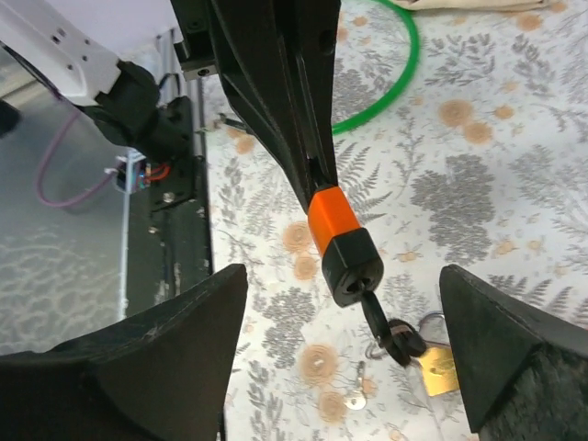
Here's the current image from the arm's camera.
What's the distance between the gripper's fingertips and the silver key at pixel 354,399 in inches? Leave out the unit. -> 10.6
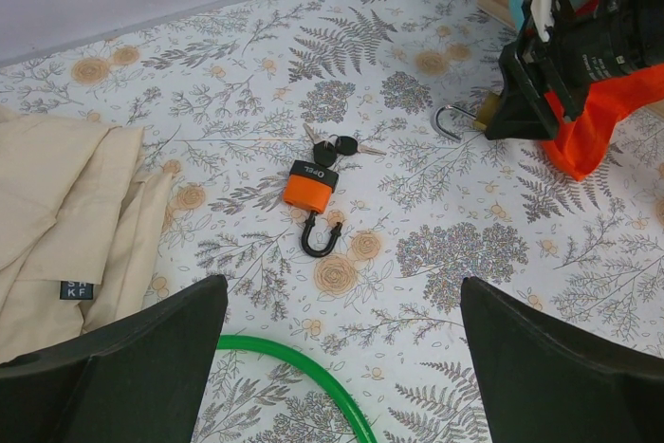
What's the distance between the gripper's fingertips and the orange padlock at pixel 313,180 in inches? Leave out the unit. -> 9.8
